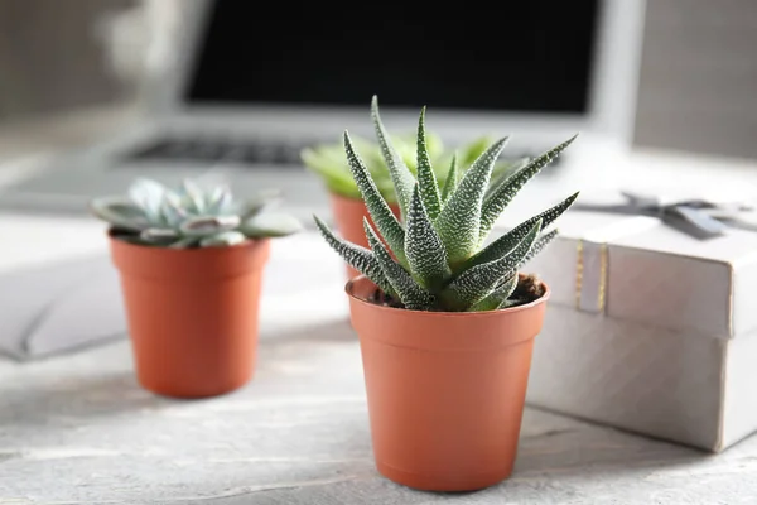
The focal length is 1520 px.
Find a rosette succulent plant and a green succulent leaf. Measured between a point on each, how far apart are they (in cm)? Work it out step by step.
Rosette succulent plant: at (445, 231), depth ≈ 46.1 cm
Green succulent leaf: at (376, 203), depth ≈ 46.7 cm
Offset in the image plane ≈ 2.3 cm
Depth offset = 46.7 - 46.1 = 0.6 cm
Distance = √(offset in the image plane² + depth offset²) = √(2.3² + 0.6²) = 2.4 cm
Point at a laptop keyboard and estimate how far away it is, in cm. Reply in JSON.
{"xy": [236, 152], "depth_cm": 89.2}
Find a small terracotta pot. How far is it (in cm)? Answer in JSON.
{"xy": [443, 389], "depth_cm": 46.3}
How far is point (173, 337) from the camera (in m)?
0.55
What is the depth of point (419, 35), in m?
0.94
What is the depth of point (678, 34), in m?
1.23
